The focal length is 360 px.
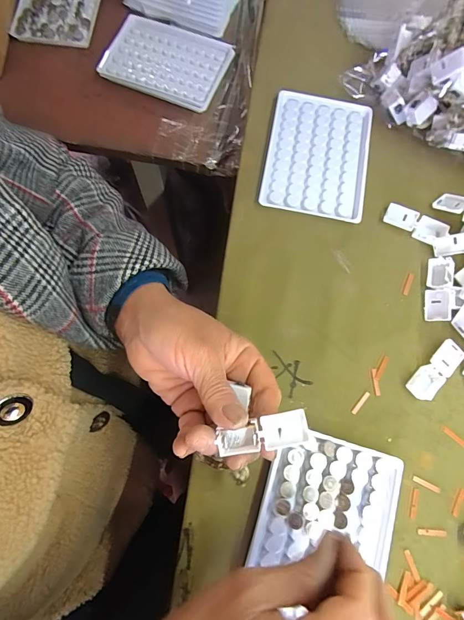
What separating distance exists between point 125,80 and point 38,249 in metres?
0.264

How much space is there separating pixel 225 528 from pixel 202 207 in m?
0.846

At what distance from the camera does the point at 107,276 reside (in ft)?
0.916

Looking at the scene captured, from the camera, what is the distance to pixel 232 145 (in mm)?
399

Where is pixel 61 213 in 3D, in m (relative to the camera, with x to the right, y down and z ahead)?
(-0.152, -0.086, 0.321)

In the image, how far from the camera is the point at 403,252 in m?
0.325

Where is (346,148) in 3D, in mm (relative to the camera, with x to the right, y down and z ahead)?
(110, -156, 347)

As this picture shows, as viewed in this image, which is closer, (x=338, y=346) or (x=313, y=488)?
(x=313, y=488)

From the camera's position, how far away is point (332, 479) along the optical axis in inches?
10.38

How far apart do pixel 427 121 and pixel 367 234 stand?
12.2 centimetres

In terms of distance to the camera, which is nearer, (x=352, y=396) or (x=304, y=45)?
(x=352, y=396)

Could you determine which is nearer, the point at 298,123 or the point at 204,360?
the point at 204,360

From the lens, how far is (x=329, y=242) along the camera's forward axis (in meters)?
0.325

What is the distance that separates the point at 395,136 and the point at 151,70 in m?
0.275

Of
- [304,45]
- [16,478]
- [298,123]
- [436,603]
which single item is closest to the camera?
[16,478]

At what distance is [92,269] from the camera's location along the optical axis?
0.937ft

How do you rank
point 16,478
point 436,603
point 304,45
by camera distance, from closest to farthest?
point 16,478 < point 436,603 < point 304,45

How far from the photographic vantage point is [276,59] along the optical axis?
393 mm

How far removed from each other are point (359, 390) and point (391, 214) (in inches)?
6.38

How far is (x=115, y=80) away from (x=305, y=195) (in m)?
0.259

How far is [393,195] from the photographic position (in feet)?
1.119

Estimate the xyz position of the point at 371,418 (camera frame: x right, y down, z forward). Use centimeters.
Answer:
(11.2, 8.7, 28.8)

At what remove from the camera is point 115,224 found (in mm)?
326
